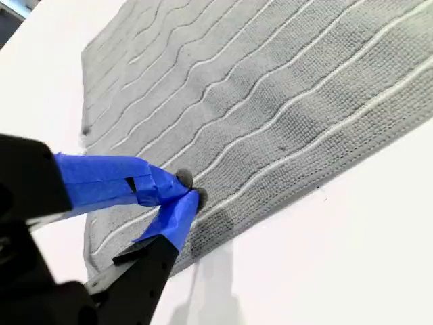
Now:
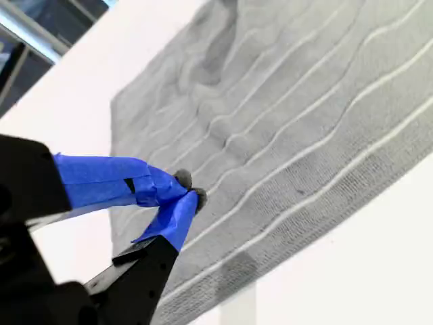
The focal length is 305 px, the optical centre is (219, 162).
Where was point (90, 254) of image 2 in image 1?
[68, 224]
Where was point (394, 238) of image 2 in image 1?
[387, 191]
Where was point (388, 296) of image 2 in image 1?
[381, 255]
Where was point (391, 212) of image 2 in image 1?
[385, 162]
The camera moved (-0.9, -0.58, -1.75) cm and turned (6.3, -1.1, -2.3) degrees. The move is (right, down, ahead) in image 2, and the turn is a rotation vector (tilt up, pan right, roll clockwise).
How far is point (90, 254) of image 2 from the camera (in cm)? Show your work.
In image 1: (68, 224)
Lens distortion: small
Without the rotation = (68, 224) rotated by (-6.3, 1.1, 2.3) degrees = (68, 253)
Parallax in x = 68 - 90 = -22 px
Pixels from centre = 68 - 219 = -151 px
Depth = (focal length * move right - pixels from centre * move ahead) / parallax = (305 * (-0.9) - (-151) * (-1.75)) / (-22) = (-274.5 - 264.25) / (-22) = -538.75 / (-22) = 24.5 cm
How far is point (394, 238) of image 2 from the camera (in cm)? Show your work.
In image 1: (387, 191)
Lens distortion: small
Without the rotation = (387, 191) rotated by (-6.3, 1.1, 2.3) degrees = (396, 233)
Parallax in y = 233 - 238 = -5 px, too small to triangulate
Estimated depth: about 12.6 cm
